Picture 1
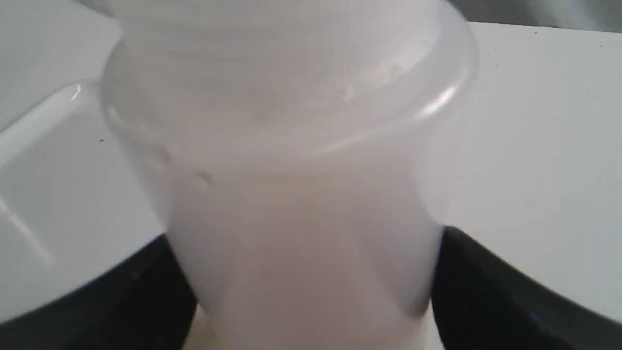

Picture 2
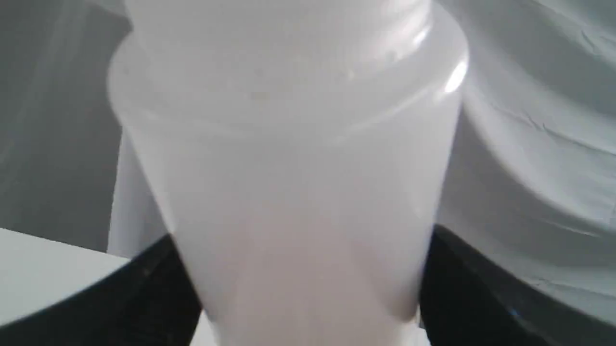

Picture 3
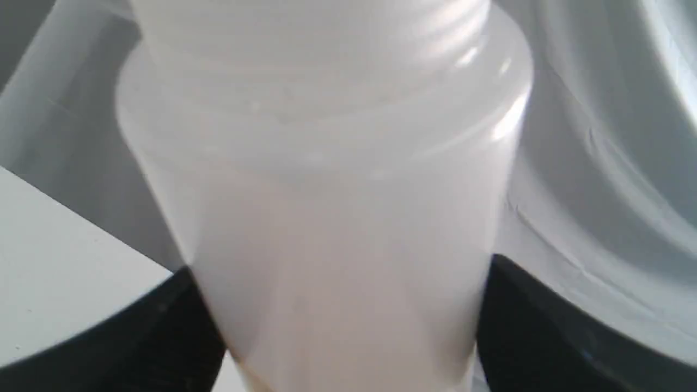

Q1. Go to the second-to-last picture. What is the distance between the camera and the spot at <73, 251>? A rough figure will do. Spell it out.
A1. forty-three centimetres

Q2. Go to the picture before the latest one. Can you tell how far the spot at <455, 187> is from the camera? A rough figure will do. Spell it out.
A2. one hundred twelve centimetres

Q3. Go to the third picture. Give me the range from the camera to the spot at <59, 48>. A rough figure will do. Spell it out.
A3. seventy-seven centimetres

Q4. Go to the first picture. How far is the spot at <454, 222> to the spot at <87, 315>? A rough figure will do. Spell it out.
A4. nineteen centimetres

